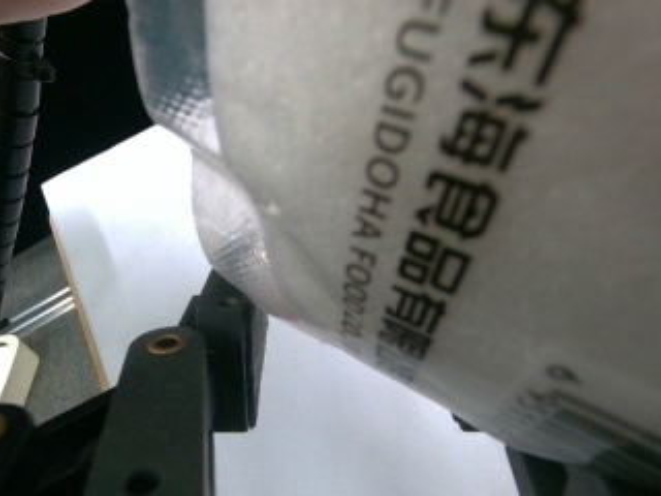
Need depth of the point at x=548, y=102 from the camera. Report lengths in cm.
4 centimetres.
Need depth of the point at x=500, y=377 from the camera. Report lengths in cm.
6 centimetres.
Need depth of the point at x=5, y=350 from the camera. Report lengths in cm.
104 centimetres.
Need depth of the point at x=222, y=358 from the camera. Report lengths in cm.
8 centimetres.
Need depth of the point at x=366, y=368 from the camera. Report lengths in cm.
22 centimetres.
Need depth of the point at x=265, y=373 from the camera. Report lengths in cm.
23 centimetres.
